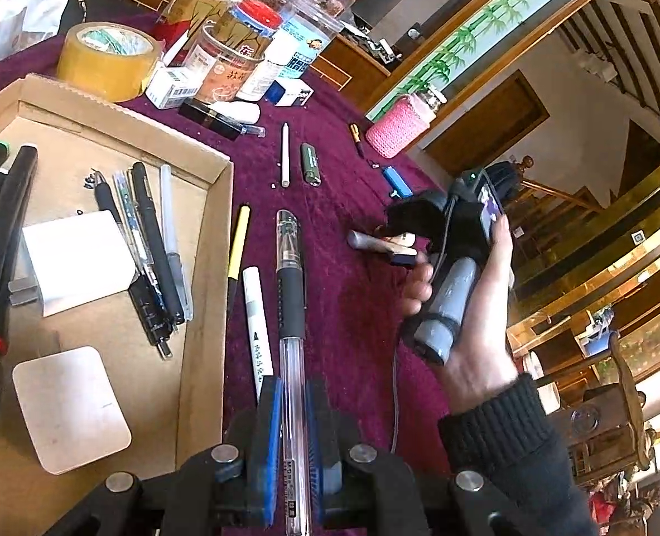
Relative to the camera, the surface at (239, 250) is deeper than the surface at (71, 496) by 6.7 in.
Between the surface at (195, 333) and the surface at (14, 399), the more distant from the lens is the surface at (195, 333).
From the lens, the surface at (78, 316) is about 5.8 in away.
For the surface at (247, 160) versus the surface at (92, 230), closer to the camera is the surface at (92, 230).
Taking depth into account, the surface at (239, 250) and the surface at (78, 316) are 5.5 in apart.
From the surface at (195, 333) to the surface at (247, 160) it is 9.1 in.
